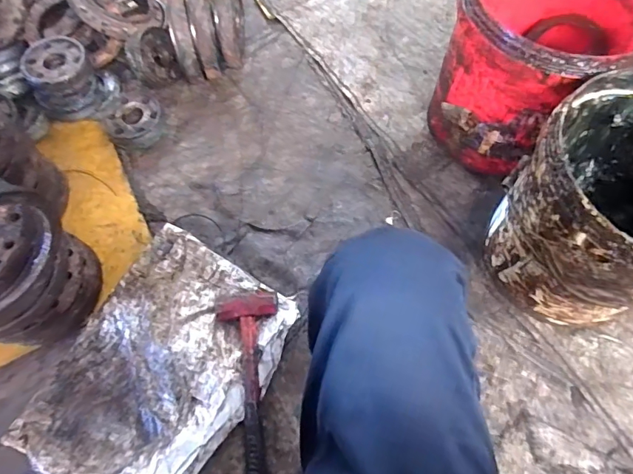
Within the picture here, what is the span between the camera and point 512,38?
643 mm

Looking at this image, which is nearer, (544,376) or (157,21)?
(544,376)

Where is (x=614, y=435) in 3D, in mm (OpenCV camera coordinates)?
(468, 309, 743)

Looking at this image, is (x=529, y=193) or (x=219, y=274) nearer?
(x=529, y=193)

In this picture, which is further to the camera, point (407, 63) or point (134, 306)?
point (407, 63)

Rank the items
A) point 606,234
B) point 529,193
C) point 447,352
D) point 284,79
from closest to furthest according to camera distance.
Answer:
point 447,352
point 606,234
point 529,193
point 284,79

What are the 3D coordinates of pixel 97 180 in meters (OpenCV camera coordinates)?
(-0.431, -0.113, 0.886)

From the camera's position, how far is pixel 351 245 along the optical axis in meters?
0.365

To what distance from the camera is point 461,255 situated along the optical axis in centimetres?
85.1

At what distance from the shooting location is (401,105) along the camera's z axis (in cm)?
98.4

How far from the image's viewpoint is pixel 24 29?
2.991 feet

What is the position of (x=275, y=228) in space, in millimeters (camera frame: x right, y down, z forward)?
(-79, -18, 872)

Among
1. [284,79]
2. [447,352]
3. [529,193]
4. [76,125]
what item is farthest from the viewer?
[284,79]

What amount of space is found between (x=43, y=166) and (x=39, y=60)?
0.226 m

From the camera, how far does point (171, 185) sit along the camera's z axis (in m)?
0.913

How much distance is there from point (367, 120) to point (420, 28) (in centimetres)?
29.2

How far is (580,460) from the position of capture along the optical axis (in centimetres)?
73.0

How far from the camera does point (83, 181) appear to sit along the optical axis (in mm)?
881

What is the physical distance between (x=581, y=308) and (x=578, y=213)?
0.723 feet

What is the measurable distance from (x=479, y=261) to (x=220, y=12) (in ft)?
2.248

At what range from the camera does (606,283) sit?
615mm

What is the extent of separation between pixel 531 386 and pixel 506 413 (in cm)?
6.3

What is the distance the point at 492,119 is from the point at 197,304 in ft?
2.004
